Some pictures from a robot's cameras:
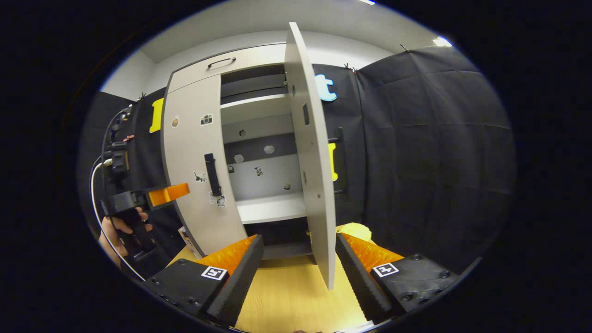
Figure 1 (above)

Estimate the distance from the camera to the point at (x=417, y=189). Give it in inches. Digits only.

28.3

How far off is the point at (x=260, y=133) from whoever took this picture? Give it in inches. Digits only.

27.4

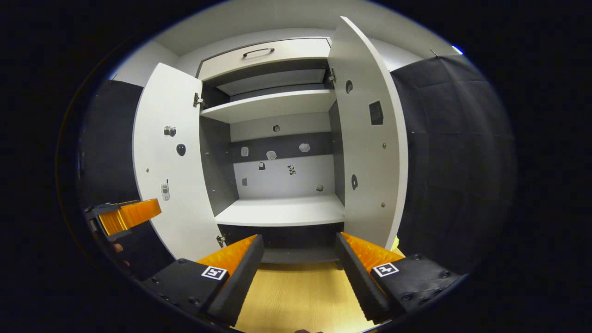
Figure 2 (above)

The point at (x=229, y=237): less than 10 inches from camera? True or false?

False

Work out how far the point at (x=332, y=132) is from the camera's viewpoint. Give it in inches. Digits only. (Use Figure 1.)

35.8

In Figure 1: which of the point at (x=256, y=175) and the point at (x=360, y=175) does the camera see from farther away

point at (x=360, y=175)

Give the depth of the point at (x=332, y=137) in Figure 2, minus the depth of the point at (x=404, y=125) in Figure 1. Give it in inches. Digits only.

-4.2

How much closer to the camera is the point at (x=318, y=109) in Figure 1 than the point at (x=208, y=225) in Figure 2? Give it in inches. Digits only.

9.0

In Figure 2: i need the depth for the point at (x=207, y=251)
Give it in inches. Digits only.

14.3

